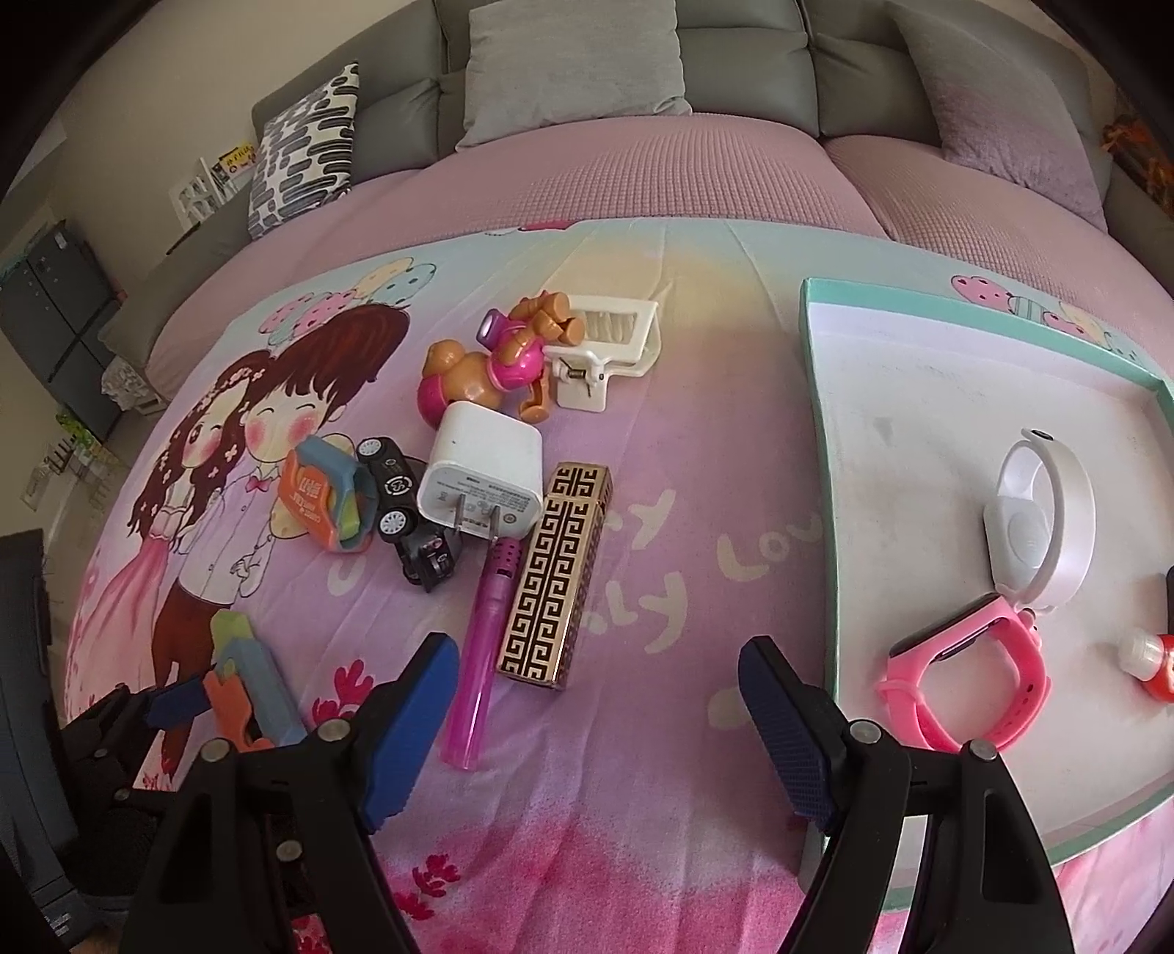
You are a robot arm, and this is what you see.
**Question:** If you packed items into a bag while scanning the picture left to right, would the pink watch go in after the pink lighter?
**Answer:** yes

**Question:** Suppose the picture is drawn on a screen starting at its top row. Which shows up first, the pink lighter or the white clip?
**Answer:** the white clip

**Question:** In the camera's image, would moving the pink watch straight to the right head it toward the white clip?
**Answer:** no

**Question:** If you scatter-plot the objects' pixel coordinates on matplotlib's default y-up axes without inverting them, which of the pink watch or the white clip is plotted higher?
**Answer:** the pink watch

